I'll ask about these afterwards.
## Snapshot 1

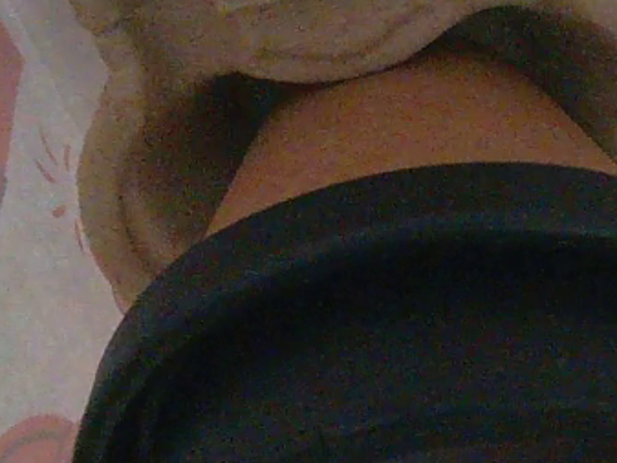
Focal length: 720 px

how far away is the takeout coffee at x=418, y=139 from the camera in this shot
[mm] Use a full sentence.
The z-distance from the camera to the takeout coffee at x=418, y=139 is 89mm.
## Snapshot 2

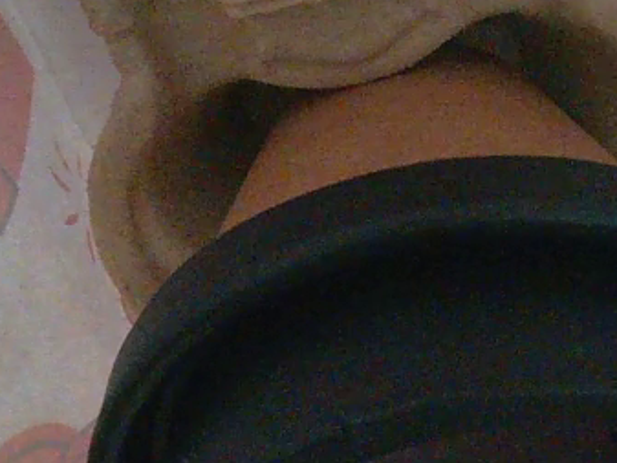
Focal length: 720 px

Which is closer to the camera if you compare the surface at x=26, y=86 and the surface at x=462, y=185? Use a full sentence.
In this photo, of the surface at x=26, y=86 and the surface at x=462, y=185, the one closer to the camera is the surface at x=462, y=185.
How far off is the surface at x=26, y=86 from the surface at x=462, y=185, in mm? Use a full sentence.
The 3D distance between the surface at x=462, y=185 and the surface at x=26, y=86 comes to 123mm.
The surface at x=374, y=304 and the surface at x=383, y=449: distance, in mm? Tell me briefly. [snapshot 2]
Straight-line distance, the surface at x=374, y=304 to the surface at x=383, y=449: 14mm.
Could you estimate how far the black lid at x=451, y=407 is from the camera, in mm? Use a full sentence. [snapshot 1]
The estimated depth of the black lid at x=451, y=407 from the camera is 59mm.
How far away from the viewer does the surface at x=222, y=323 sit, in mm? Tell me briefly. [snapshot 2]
The surface at x=222, y=323 sits 74mm from the camera.
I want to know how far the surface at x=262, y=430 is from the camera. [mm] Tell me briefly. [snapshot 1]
The depth of the surface at x=262, y=430 is 67mm.
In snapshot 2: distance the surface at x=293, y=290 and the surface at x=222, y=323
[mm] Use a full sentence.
As the crow flies, the surface at x=293, y=290 to the surface at x=222, y=323 is 8mm.
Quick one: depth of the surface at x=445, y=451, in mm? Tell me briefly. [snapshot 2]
The surface at x=445, y=451 sits 64mm from the camera.
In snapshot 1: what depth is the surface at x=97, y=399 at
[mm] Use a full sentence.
Seen from the camera, the surface at x=97, y=399 lies at a depth of 77mm.
